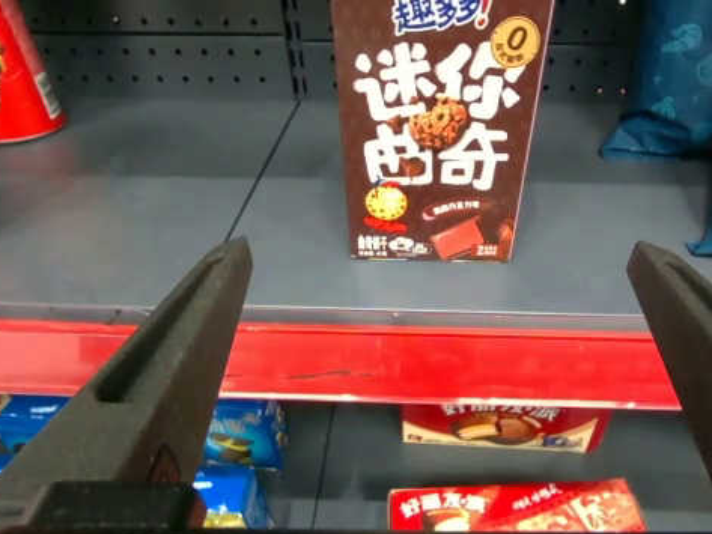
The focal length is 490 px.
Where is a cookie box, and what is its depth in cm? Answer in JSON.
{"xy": [434, 134], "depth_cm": 24.7}
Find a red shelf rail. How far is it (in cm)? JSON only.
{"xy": [426, 369], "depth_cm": 25.4}
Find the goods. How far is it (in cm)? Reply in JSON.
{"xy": [479, 429], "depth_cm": 61.8}
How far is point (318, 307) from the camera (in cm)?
25.7
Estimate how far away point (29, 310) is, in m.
0.256
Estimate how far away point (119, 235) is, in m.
0.306
